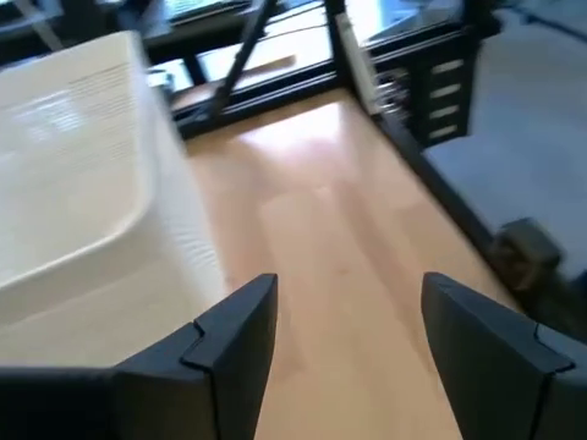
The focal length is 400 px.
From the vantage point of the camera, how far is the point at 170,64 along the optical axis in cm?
78.5

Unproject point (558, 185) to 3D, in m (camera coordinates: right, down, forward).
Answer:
(0.946, -0.125, 1.377)

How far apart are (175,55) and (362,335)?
26.19 inches

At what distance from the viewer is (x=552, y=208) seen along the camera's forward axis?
4.312 ft

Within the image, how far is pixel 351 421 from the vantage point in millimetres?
306

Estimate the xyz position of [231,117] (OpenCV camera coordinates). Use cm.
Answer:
(-9.9, -16.5, 64.5)

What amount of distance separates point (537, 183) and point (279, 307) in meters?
1.367

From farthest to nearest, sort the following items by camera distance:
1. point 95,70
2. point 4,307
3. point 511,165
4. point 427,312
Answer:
point 511,165, point 95,70, point 4,307, point 427,312

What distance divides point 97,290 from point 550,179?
160.9cm

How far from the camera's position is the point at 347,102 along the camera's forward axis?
0.621 m

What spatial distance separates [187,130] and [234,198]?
191 millimetres

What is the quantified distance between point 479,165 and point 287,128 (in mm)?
1175

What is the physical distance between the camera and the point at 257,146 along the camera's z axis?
59.2cm

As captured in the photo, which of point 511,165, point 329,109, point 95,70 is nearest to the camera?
point 95,70

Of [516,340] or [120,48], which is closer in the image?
[516,340]

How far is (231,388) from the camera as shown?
67mm

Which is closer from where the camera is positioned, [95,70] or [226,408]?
[226,408]

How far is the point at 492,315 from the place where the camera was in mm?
76

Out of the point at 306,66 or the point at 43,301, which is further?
the point at 306,66

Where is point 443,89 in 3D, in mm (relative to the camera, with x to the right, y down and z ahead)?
(258, -224, 673)

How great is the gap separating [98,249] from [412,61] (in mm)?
604

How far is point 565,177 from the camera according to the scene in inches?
54.75

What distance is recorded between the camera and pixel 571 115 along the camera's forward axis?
1.618 metres
